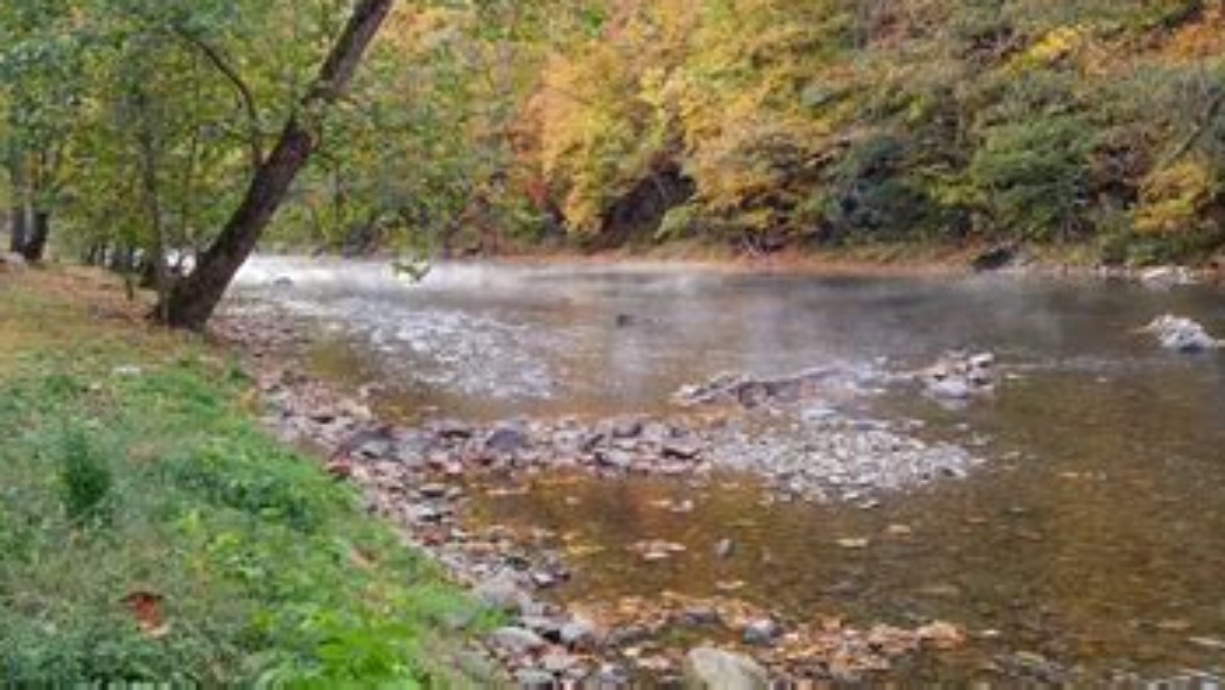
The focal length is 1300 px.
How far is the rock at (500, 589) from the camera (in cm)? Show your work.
Edge pixels: (484, 576), (522, 609)
Physical span ≈ 31.0 cm
Span in the image = √((522 − 484)² + (609 − 576)²) = 50 px
Distance = focal length × physical span ÷ span in the image = 1300 × 31.0 ÷ 50 = 806.0 cm
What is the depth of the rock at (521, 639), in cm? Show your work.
Edge pixels: (491, 633), (544, 645)
Physical span ≈ 30.4 cm
Span in the image = √((544 − 491)² + (645 − 633)²) = 54 px
Distance = focal length × physical span ÷ span in the image = 1300 × 30.4 ÷ 54 = 731.9 cm
